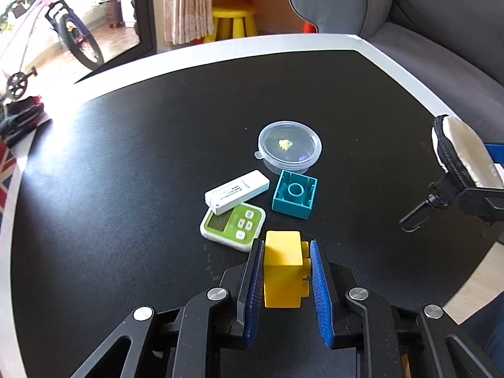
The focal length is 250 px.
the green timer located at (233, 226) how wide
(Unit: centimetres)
4.7
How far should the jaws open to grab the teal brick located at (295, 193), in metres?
0.034
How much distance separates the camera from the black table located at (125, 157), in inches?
8.9
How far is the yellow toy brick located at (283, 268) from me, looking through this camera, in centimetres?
11.0
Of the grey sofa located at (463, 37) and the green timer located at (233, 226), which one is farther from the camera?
grey sofa
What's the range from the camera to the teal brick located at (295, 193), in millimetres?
209
